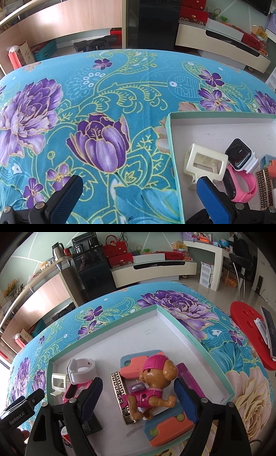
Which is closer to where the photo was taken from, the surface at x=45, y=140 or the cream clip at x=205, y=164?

cream clip at x=205, y=164

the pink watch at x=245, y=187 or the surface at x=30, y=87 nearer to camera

pink watch at x=245, y=187

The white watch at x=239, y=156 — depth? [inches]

5.0

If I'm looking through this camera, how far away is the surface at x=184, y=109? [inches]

8.7

